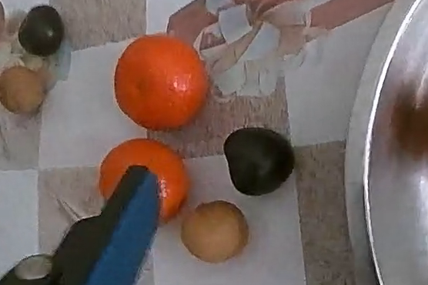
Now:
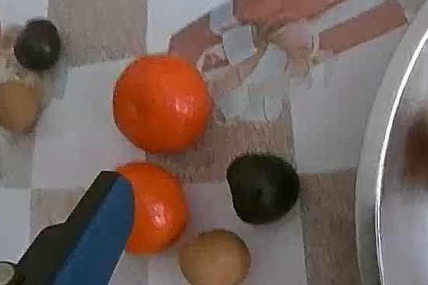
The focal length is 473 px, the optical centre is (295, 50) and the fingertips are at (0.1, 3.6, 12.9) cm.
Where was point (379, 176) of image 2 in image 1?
[367, 154]
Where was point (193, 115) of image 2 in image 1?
[191, 92]
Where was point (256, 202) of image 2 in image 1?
[253, 175]
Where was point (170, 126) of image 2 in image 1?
[169, 104]
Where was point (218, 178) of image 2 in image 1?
[216, 151]
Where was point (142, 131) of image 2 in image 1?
[143, 109]
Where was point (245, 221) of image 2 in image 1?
[243, 193]
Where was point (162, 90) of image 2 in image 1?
[161, 70]
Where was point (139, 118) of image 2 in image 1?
[140, 97]
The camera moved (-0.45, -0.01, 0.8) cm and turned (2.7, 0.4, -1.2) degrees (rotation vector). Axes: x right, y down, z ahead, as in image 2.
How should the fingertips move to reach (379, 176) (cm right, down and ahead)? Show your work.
In image 1: (367, 154)
Lens distortion: too large to triangulate
Depth ≈ 14.4 cm
Right of the camera ≈ 2.7 cm
Down from the camera ≈ 3.9 cm
From the fingertips = (right, down, depth) - fingertips = (2.7, 3.9, 14.4) - (0.1, 3.6, 12.9) = (2.6, 0.3, 1.5) cm
Between the fingers? maybe
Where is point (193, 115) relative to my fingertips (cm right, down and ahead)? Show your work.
In image 1: (191, 92)
Lens distortion: small
With the camera's turn undone = (191, 92) rotated by (-2.7, -0.4, 1.2) degrees = (186, 112)
Parallax in x = 186 - 193 = -7 px, too small to triangulate
Depth ≈ 17.5 cm
Right of the camera = (x - centre x) * depth / focal length = (193 - 295) * 17.5 / 473 = -3.8 cm
Down from the camera = (y - centre y) * depth / focal length = (115 - 50) * 17.5 / 473 = 2.4 cm
From the fingertips = (right, down, depth) - fingertips = (-3.8, 2.4, 17.5) - (0.1, 3.6, 12.9) = (-3.9, -1.2, 4.6) cm
Between the fingers? no
